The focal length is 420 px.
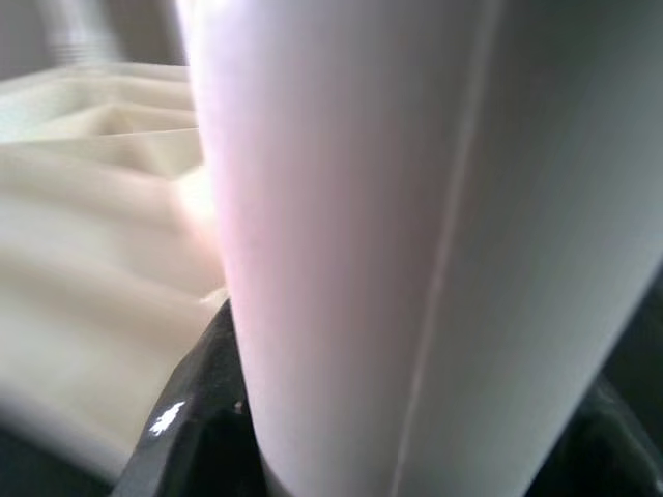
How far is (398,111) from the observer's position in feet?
0.135

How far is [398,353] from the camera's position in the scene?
0.176ft

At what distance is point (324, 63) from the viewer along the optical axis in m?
0.042

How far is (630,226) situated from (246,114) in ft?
0.159

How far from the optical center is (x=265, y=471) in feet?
0.206

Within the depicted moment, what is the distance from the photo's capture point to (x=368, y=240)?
47mm

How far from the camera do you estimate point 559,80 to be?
3.9cm

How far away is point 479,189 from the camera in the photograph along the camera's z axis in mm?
43

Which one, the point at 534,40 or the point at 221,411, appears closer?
the point at 534,40

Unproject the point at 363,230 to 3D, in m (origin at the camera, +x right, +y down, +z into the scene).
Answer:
(0.004, -0.001, 0.046)

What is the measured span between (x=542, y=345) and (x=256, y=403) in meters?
0.041

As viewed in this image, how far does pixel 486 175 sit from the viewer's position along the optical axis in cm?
4.2

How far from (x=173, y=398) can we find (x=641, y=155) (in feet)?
0.220

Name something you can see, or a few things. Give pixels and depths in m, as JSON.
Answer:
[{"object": "leg", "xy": [415, 250], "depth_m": 0.046}]

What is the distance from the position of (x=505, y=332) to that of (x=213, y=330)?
0.047m

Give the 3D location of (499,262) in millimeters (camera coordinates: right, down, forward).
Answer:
(19, 2, 47)
